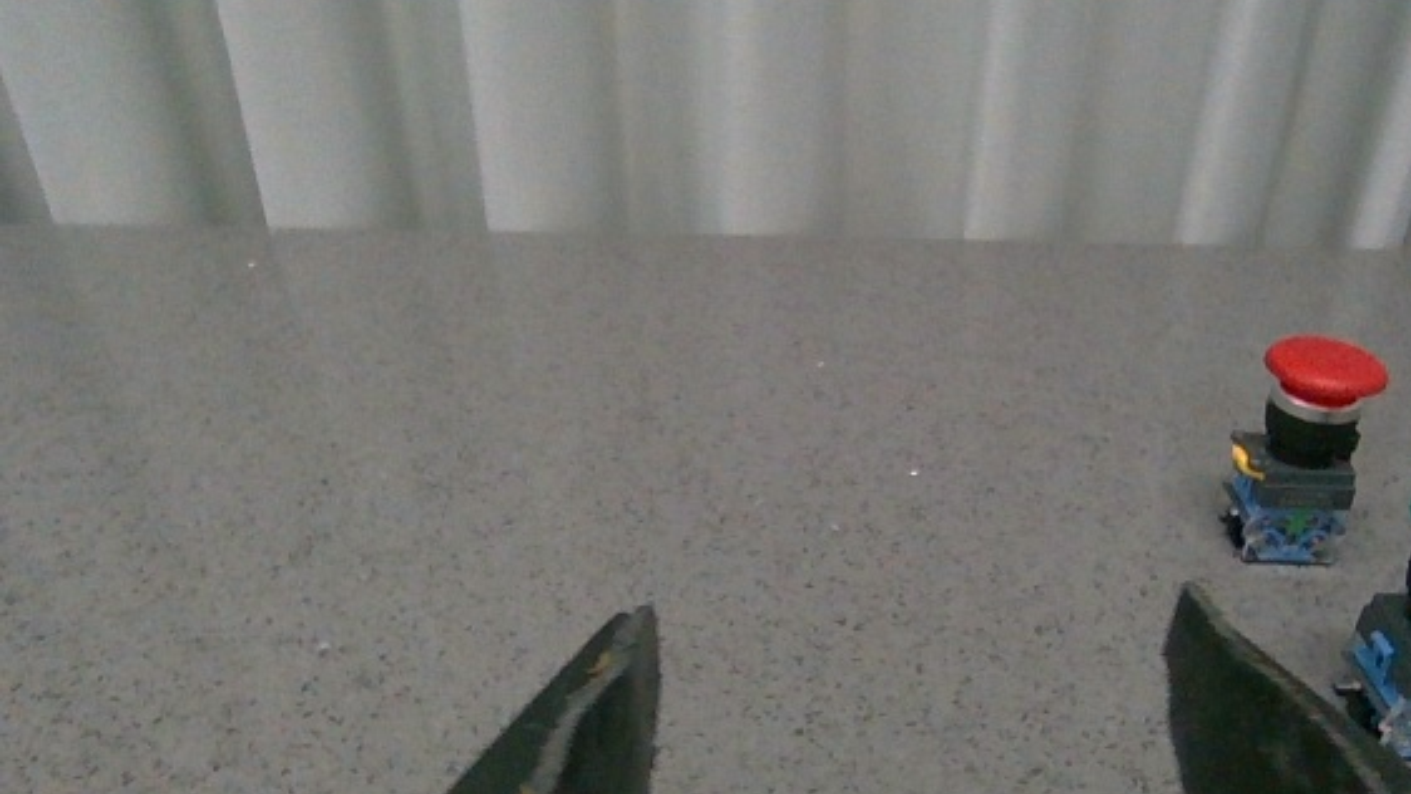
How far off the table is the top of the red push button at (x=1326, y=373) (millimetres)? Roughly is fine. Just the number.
78
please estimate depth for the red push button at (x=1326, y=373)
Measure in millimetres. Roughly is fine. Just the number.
333
